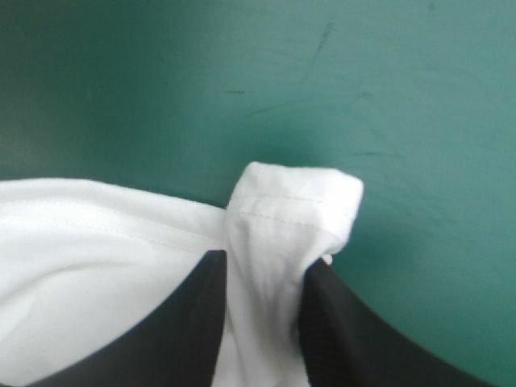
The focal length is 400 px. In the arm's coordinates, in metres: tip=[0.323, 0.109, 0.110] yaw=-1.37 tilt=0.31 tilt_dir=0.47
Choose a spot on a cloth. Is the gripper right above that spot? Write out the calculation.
Cloth: at (93, 253)
Where the gripper would land: (261, 279)
Offset right in the image ≈ -0.066 m
Offset up in the image ≈ -0.001 m
Image right, in the arm's axes = (cos(yaw), sin(yaw)) = (cos(-1.37), sin(-1.37)) = (0.199, -0.980)
Image up, in the arm's axes = (-sin(yaw), cos(yaw)) = (0.980, 0.199)
Move = offset right × image right + offset up × image up = -0.066 × (0.199, -0.980) + (-0.001) × (0.980, 0.199) = (-0.014, 0.064) m
New position = tip + move = (0.323, 0.109) + (-0.014, 0.064) = (0.309, 0.173) m
Distance to move = √((-0.014)² + 0.064²) = 0.066 m
Lined up (within 0.02 m)? 0.066 ≥ 0.02, so no
